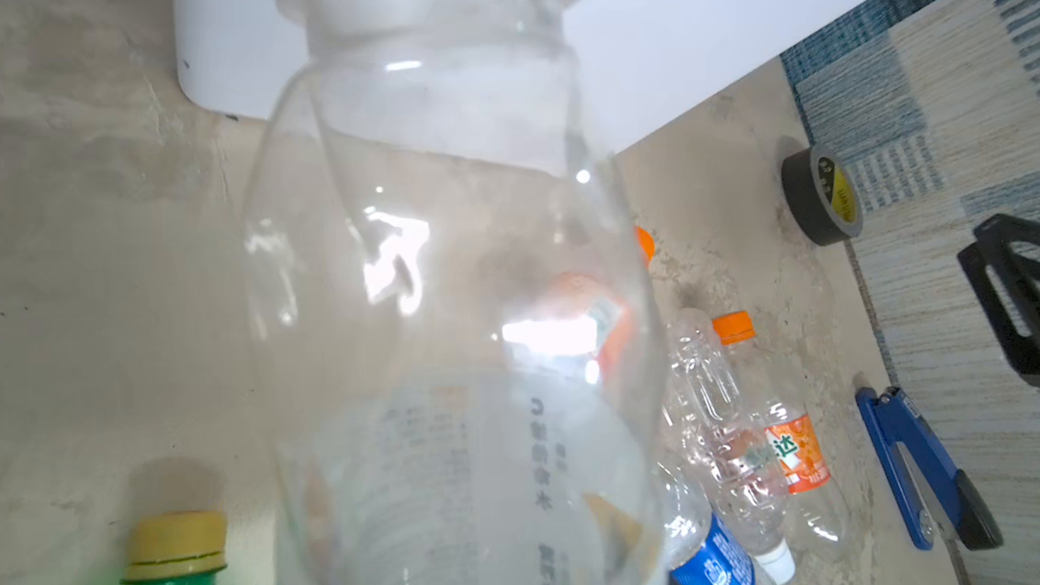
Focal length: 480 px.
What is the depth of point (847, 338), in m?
0.523
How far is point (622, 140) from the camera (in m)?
0.309
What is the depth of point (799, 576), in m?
0.371
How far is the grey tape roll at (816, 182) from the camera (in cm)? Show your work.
Actual size ~ 10.2 cm
Edges: (801, 151), (841, 240)
Size in the image = sqrt((841 - 801)**2 + (240 - 151)**2) = 98 px
Distance from the camera = focal length * actual size / size in the image = 480 * 10.2 / 98 = 50.0 cm
